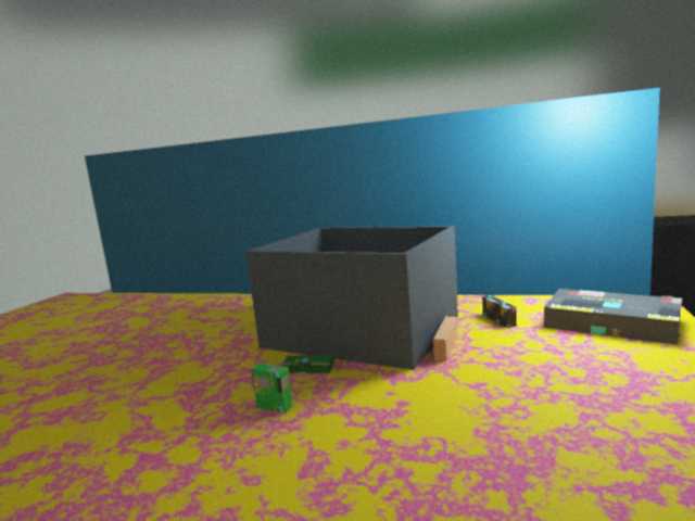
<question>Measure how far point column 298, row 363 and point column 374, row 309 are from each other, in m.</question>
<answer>0.178</answer>
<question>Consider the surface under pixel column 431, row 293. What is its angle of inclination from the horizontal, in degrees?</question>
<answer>90</answer>
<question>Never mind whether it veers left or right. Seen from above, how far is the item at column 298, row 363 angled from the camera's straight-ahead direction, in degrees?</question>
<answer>79</answer>
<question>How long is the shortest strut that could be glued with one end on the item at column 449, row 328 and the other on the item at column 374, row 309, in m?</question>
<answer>0.008</answer>
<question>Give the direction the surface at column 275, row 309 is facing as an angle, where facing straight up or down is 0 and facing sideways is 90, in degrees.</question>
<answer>90</answer>
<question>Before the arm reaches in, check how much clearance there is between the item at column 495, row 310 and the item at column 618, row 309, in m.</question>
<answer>0.052</answer>
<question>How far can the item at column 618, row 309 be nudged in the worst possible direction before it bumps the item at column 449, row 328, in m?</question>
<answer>0.185</answer>
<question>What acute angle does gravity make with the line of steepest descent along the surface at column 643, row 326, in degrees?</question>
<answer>0</answer>
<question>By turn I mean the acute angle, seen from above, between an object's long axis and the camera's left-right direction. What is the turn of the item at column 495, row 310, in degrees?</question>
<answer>74</answer>
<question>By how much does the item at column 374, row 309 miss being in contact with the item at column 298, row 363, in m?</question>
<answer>0.019</answer>
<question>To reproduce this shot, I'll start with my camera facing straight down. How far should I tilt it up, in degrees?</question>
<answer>78</answer>
